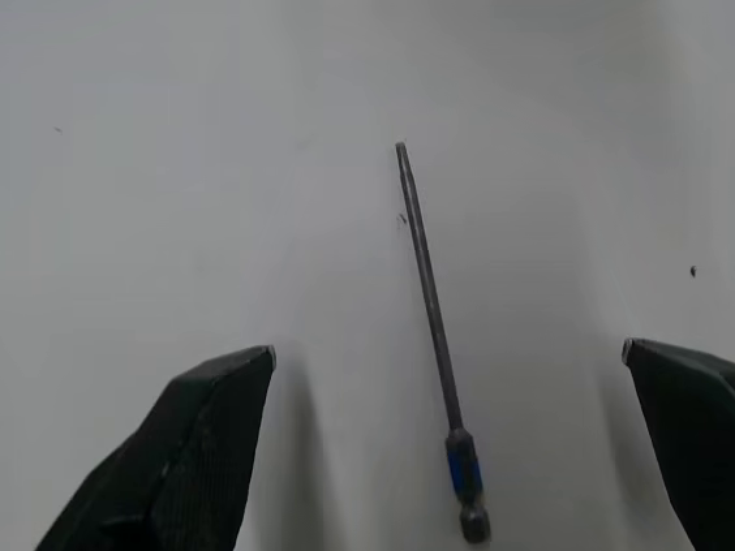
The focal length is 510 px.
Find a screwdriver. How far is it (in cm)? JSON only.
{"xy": [463, 461], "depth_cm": 11.3}
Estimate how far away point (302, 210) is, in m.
0.126
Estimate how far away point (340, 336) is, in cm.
12.3
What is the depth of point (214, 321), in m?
0.121
